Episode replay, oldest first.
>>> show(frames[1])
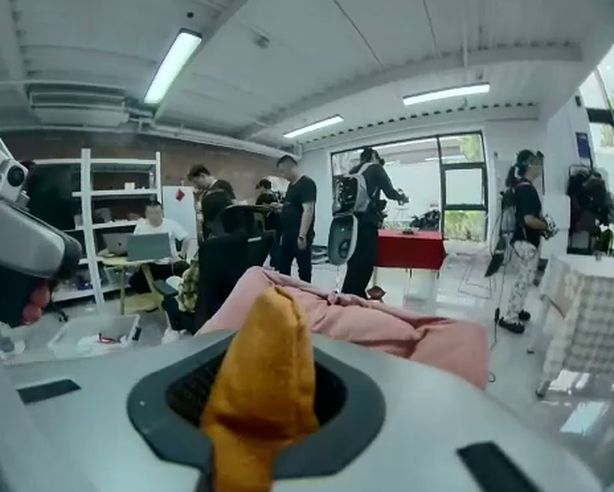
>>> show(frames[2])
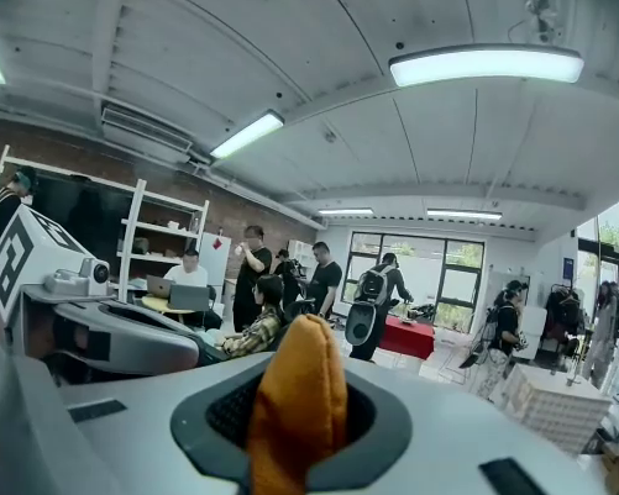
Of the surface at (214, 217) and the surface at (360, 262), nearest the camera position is the surface at (214, 217).
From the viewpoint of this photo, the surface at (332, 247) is 5.19 m away.
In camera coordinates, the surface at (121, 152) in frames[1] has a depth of 2.05 m.
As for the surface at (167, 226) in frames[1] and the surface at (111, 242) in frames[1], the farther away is the surface at (167, 226) in frames[1].
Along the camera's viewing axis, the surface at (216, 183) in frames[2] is 3.02 m out.
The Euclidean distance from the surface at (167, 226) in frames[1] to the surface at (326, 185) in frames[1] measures 3.79 m.
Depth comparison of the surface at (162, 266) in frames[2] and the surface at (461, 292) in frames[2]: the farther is the surface at (461, 292) in frames[2].
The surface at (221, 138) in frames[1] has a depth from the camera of 3.13 m.
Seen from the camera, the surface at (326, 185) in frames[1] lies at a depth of 4.77 m.
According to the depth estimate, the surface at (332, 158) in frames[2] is 2.56 m from the camera.
